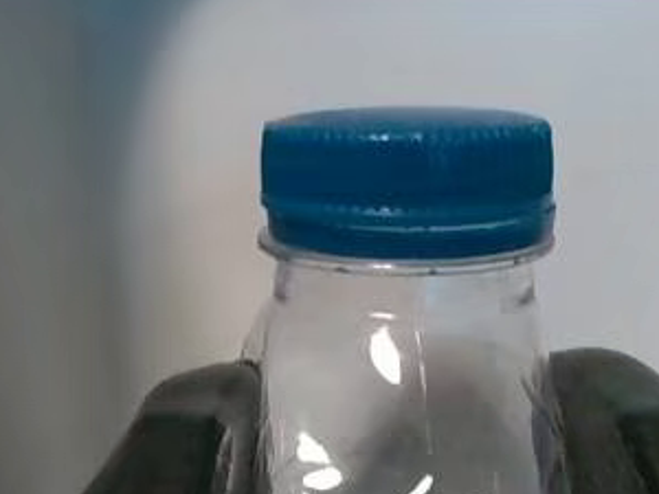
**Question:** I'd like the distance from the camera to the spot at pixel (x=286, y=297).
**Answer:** ~9.0 cm

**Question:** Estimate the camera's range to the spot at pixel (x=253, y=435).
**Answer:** ~8.1 cm

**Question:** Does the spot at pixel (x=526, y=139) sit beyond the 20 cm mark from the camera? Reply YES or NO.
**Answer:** NO

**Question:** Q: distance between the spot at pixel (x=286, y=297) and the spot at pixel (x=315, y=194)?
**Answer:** ~1.4 cm

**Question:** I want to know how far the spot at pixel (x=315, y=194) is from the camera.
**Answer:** ~8.1 cm

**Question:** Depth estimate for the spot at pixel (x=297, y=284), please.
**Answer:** ~8.7 cm

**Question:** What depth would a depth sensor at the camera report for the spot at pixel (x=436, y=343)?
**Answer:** ~8.4 cm

